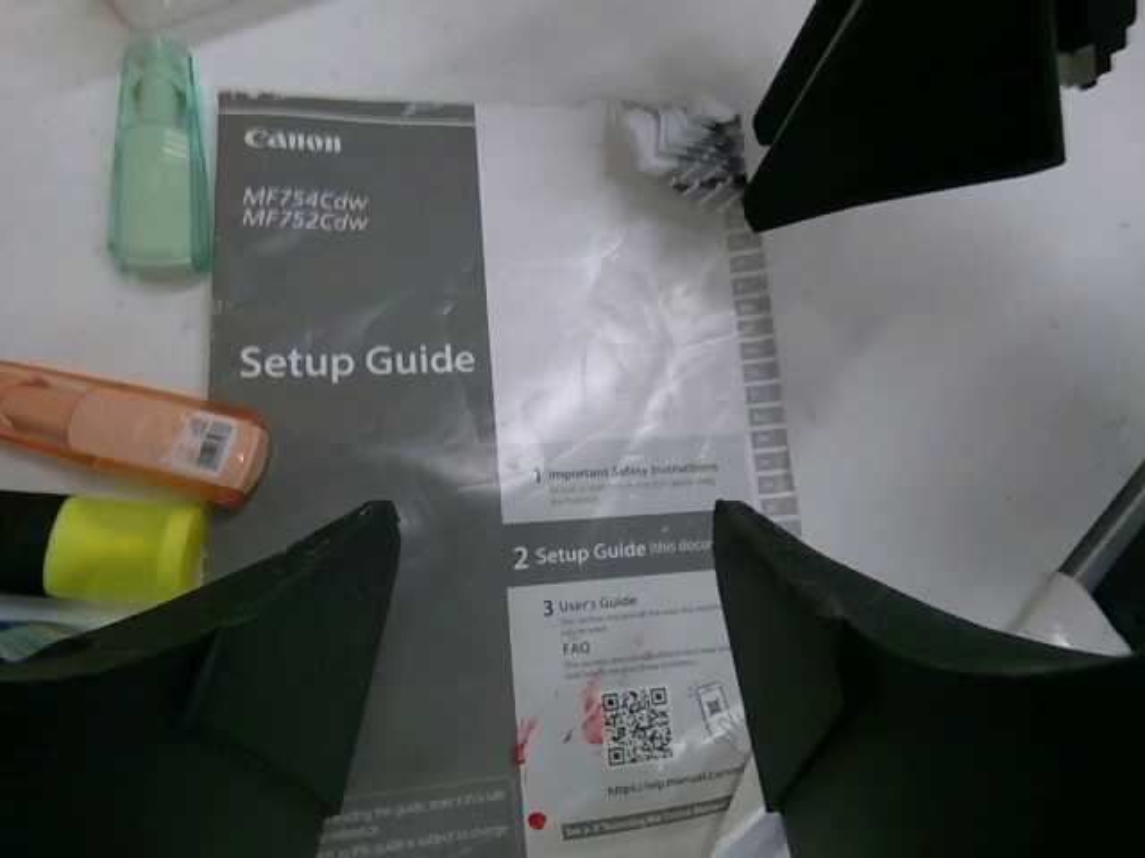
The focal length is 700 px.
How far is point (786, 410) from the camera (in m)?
0.268
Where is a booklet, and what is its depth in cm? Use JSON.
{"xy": [483, 329], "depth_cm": 24.3}
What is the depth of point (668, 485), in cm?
24.6
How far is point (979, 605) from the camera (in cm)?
26.9
